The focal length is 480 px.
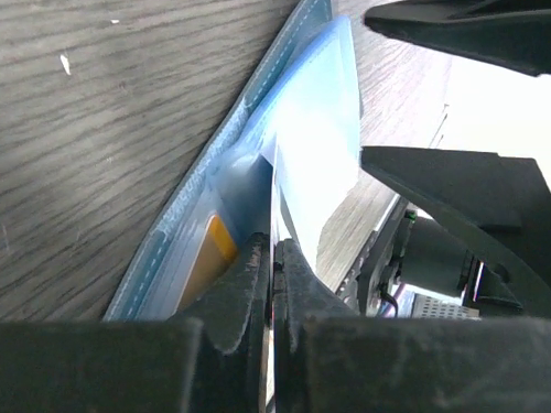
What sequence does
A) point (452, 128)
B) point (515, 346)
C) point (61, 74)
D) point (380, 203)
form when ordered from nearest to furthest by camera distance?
1. point (515, 346)
2. point (61, 74)
3. point (380, 203)
4. point (452, 128)

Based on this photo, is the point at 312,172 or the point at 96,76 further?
the point at 312,172

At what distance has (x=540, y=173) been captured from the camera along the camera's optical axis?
19.9 centimetres

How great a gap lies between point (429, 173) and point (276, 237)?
0.09m

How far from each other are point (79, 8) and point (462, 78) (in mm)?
637

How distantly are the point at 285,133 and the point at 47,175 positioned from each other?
83 mm

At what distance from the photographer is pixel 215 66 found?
118 mm

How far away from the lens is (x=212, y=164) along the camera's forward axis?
0.12 m

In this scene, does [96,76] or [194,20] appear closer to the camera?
[96,76]

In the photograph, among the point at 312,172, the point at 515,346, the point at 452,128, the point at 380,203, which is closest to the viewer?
the point at 515,346

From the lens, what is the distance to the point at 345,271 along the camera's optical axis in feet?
1.01

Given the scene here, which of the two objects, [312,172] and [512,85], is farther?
[512,85]

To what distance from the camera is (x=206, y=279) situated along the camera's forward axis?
0.13m

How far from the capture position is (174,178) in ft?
0.38

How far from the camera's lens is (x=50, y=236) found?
0.08 meters

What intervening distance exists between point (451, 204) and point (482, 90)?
511 millimetres

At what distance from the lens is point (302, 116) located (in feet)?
0.51

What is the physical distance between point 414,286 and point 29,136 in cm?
39.1

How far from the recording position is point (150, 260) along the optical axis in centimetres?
10.9

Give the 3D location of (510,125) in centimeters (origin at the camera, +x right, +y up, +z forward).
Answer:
(31.8, 11.0, 63.5)

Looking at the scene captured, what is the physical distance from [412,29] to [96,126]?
11.7 centimetres

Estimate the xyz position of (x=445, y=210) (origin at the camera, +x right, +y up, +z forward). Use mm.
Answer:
(67, -2, 187)

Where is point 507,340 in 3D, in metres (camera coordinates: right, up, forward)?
(0.016, -0.009, 0.034)
